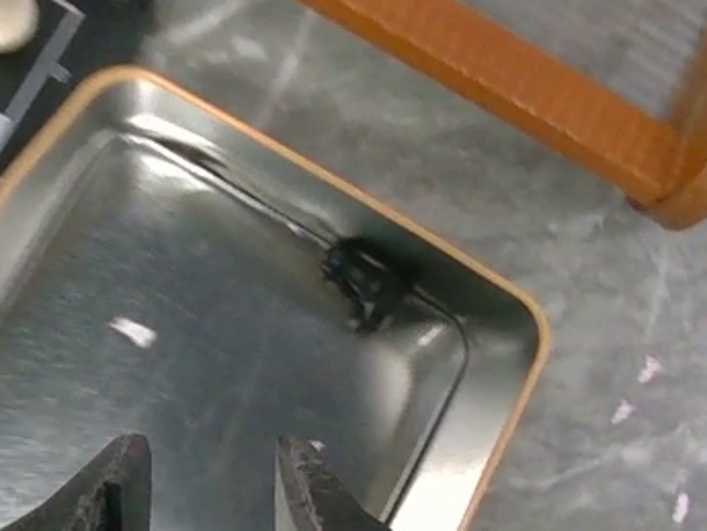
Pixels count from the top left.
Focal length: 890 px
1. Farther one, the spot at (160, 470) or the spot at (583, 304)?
The spot at (583, 304)
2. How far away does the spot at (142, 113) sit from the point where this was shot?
About 21.6 cm
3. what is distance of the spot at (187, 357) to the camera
About 22.7 cm
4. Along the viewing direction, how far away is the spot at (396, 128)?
About 25.4 cm
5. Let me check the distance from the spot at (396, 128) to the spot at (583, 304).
About 7.2 cm
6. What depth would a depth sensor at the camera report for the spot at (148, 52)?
About 24.0 cm
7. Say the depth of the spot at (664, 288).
About 26.7 cm
